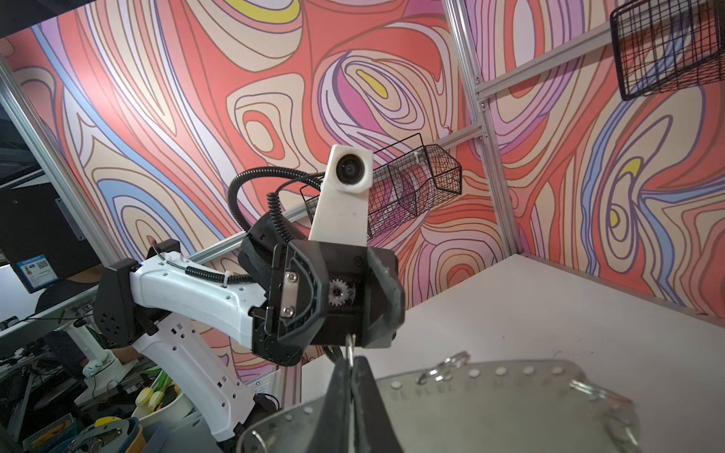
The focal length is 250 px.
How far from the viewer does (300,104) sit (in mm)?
656

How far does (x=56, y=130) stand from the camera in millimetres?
584

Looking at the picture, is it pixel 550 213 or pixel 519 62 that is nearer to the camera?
pixel 519 62

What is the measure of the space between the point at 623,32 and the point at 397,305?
0.386 m

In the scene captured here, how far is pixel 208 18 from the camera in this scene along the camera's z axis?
1.953 ft

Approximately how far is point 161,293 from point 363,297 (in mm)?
279

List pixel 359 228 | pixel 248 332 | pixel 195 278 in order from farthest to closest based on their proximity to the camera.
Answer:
pixel 195 278, pixel 248 332, pixel 359 228

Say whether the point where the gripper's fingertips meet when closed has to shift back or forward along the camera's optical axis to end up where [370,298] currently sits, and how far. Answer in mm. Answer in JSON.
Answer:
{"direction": "forward", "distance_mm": 80}

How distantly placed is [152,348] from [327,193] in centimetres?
35.0

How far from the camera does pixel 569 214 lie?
1.983 feet

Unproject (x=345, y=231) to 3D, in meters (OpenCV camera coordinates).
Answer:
(-0.002, 0.004, 0.198)

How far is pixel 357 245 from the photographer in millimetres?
198

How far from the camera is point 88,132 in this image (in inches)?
23.40

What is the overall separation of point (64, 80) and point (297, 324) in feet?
2.723

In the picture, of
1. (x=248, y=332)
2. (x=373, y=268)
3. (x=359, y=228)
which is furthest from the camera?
(x=248, y=332)

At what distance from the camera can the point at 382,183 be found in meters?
0.710

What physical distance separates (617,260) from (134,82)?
1141 mm

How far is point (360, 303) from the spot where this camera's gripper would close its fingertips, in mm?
99

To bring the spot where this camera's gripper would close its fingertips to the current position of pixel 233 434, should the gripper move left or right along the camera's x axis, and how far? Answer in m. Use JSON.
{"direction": "left", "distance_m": 0.170}

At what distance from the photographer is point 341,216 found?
19.8 centimetres

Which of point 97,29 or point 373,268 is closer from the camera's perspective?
point 373,268

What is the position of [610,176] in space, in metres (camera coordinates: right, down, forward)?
(0.517, -0.093, 0.497)

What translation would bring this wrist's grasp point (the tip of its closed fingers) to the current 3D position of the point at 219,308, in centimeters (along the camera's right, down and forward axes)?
(-15.2, 4.1, 20.7)

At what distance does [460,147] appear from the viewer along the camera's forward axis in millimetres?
744

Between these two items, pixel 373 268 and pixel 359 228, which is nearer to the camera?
pixel 373 268

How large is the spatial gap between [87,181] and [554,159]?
3.652 feet

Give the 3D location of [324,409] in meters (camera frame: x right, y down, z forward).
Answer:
(-0.006, 0.046, 0.068)
